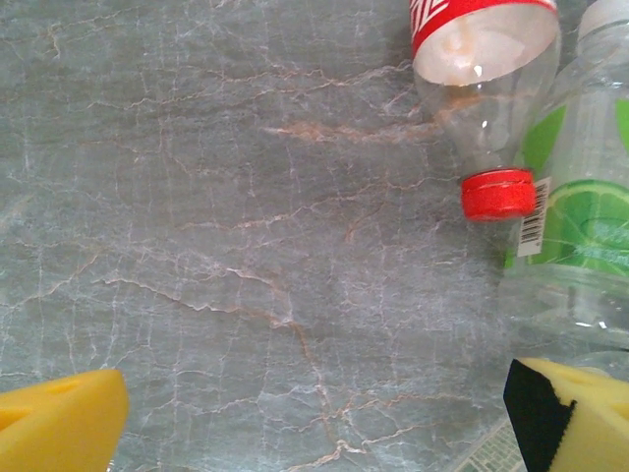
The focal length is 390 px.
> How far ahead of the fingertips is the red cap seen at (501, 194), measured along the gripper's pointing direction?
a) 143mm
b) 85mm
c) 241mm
b
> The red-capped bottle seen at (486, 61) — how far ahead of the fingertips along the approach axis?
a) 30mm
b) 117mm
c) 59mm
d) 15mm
b
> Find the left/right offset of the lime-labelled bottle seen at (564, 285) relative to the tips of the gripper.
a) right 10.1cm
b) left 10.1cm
a
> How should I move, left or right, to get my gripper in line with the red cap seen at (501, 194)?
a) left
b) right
b
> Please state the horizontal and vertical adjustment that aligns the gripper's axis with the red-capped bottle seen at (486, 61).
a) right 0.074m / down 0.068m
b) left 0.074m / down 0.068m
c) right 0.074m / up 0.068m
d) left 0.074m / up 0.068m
c
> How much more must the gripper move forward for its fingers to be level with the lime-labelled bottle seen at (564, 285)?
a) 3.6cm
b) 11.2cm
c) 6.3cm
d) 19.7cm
c
